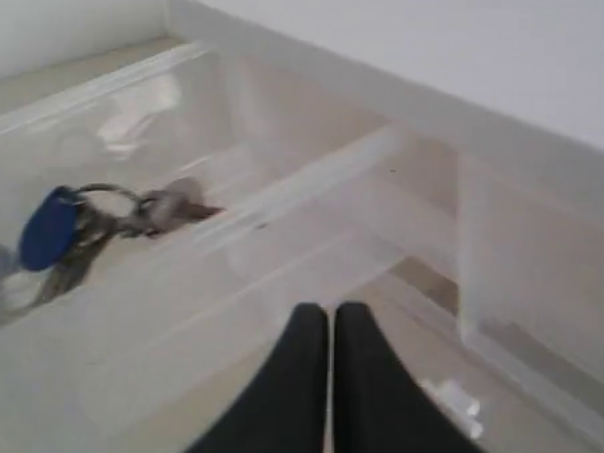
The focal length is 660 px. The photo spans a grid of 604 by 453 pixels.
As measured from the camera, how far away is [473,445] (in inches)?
2.99

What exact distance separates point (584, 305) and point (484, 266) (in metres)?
0.035

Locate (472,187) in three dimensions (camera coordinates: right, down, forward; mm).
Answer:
(52, -12, 199)

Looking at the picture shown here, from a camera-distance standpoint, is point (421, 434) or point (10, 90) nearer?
point (421, 434)

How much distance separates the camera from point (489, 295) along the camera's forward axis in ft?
0.706

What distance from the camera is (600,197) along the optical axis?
0.162 meters

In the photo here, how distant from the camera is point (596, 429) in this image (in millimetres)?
207

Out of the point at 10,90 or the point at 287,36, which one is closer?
the point at 287,36

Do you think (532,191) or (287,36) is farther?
(287,36)

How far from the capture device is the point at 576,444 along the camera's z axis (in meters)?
0.218

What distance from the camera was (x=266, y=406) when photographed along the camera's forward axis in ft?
0.274

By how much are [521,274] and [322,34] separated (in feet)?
0.396

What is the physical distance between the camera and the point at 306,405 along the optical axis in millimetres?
84

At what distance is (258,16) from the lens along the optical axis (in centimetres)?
27.4

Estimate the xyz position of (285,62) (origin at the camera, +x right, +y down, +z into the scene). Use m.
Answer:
(-0.007, -0.066, 0.259)

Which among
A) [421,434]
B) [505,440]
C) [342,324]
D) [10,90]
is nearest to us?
[421,434]

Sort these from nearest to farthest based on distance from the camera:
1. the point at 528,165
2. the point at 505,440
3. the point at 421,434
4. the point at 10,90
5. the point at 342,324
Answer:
the point at 421,434 → the point at 342,324 → the point at 528,165 → the point at 505,440 → the point at 10,90

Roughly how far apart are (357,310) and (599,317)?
102 mm

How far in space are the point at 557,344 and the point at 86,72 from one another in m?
0.772

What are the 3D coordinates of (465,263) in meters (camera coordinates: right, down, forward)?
(0.054, 0.012, 0.217)

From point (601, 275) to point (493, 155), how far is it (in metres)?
0.044

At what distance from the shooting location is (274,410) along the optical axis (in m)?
0.083
